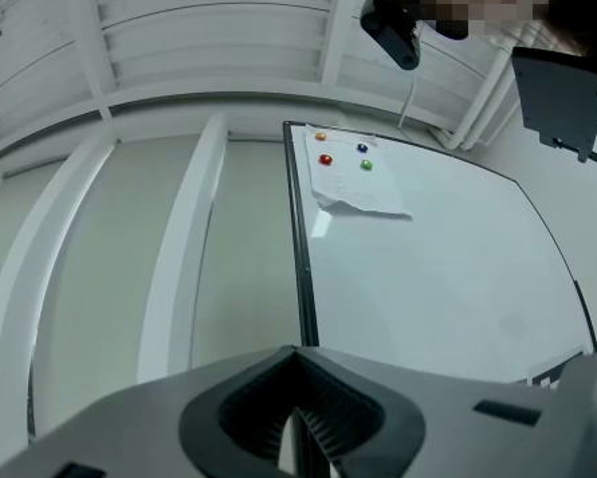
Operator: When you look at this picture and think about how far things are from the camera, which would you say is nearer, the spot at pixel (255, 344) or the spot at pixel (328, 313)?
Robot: Closer: the spot at pixel (328, 313)
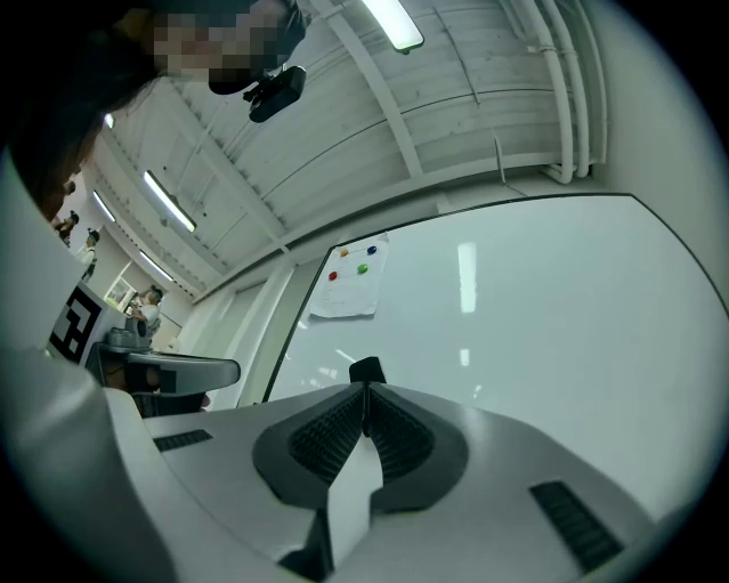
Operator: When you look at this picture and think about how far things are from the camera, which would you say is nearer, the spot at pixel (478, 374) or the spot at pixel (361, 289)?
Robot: Closer: the spot at pixel (478, 374)
